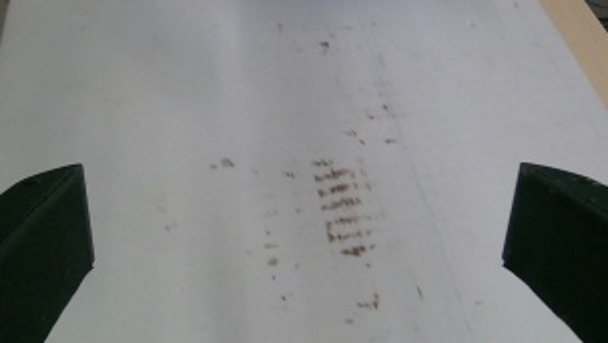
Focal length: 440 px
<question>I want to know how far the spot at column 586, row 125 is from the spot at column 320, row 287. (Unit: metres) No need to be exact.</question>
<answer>0.28 metres</answer>
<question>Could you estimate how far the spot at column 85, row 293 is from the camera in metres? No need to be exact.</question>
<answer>0.24 metres</answer>
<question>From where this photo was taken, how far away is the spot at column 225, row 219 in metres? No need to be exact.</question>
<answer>0.28 metres</answer>
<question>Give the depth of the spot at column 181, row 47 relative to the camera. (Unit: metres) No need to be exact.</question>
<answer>0.34 metres</answer>
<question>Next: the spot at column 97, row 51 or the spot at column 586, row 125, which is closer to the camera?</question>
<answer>the spot at column 97, row 51</answer>
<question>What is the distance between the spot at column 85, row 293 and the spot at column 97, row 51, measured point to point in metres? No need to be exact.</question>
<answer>0.18 metres</answer>
